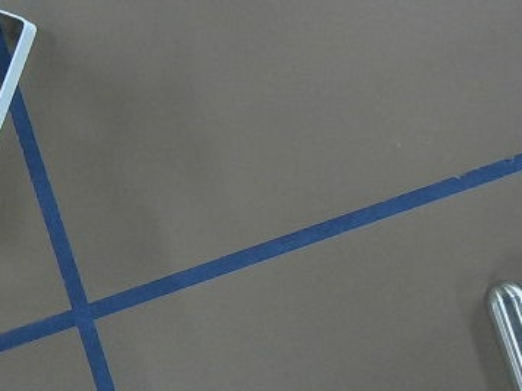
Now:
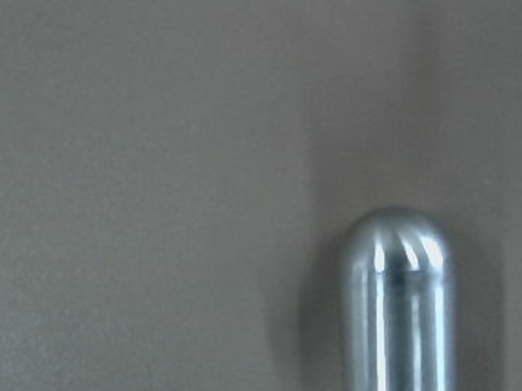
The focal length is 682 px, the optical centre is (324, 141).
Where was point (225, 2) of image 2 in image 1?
[414, 225]
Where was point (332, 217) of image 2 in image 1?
[474, 296]
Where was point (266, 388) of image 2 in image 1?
[469, 379]
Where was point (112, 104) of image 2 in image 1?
[382, 274]
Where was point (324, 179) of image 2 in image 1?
[467, 281]
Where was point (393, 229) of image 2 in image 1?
[500, 289]
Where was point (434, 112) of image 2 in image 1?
[499, 244]
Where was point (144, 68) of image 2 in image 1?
[391, 257]
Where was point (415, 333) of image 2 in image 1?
[521, 327]
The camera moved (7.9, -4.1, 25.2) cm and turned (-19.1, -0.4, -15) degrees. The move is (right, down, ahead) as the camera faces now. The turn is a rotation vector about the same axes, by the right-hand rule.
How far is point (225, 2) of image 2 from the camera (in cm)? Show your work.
Same point in image 1: (414, 225)
Lens distortion: small
With the camera's turn undone = (414, 225) rotated by (19.1, 0.4, 15) degrees = (425, 19)
Disparity in x = 425 - 225 = 200 px
Pixels from centre = 425 - 324 = 101 px
Depth = (focal length * move right - pixels from centre * move ahead) / disparity = (682 * 7.9 - 101 * 25.2) / 200 = (5387.8 - 2545.2) / 200 = 2842.6 / 200 = 14.2 cm
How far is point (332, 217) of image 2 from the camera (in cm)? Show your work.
Same point in image 1: (474, 296)
Lens distortion: small
With the camera's turn undone = (474, 296) rotated by (19.1, 0.4, 15) degrees = (460, 102)
Disparity in x = 460 - 332 = 128 px
Pixels from centre = 460 - 324 = 136 px
Depth = (focal length * move right - pixels from centre * move ahead) / disparity = (682 * 7.9 - 136 * 25.2) / 128 = (5387.8 - 3427.2) / 128 = 1960.6 / 128 = 15.3 cm
